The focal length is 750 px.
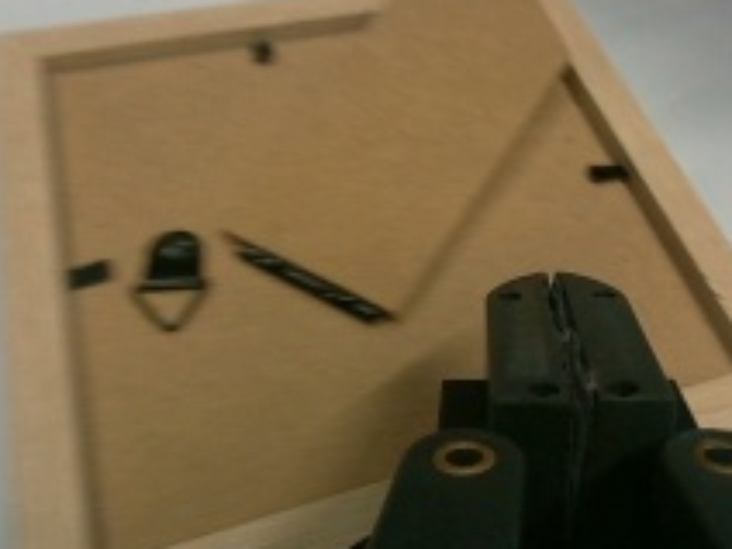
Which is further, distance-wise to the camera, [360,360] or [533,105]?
[533,105]

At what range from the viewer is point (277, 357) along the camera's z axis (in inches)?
4.85

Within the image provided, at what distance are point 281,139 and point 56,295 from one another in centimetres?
4.9

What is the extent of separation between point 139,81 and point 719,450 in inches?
5.28

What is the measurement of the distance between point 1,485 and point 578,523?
0.360 ft

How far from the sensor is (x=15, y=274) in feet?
0.427

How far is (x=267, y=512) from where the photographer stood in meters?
0.095

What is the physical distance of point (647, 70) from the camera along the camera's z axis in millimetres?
203

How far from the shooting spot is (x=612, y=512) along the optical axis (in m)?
0.072

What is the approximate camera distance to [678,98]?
0.643 feet

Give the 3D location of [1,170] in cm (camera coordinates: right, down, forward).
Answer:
(-6.3, -1.8, 14.4)

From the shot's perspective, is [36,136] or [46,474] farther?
[36,136]

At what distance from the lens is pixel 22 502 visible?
108mm

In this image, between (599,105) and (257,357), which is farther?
(599,105)

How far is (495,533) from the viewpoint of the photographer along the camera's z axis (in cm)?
5.8

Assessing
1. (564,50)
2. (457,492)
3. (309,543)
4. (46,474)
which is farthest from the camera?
(564,50)

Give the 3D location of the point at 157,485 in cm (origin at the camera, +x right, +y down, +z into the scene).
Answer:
(-3.0, 3.1, 11.2)

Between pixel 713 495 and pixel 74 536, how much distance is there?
80 millimetres

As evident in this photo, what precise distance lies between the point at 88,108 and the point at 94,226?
0.030 meters

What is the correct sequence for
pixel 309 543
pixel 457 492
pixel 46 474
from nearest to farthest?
pixel 457 492 < pixel 309 543 < pixel 46 474

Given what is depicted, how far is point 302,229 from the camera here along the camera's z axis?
13.8cm

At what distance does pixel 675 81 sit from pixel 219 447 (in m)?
0.158

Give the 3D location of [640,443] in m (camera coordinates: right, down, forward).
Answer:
(0.027, 0.017, 0.070)
